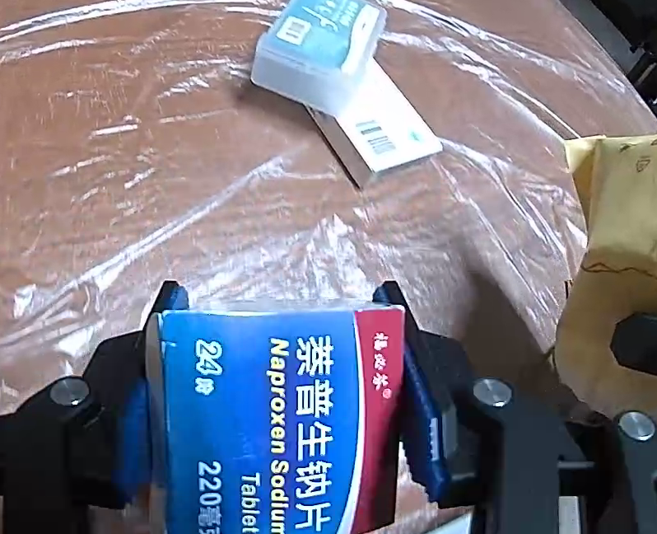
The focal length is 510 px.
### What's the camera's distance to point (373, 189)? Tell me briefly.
239 mm or so.

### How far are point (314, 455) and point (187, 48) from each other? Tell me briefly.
approx 232 mm

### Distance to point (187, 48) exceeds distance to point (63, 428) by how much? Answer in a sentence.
My estimate is 178 mm.

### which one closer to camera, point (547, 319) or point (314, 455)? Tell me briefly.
point (314, 455)

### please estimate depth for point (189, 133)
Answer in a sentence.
Point (189, 133) sits about 221 mm away.

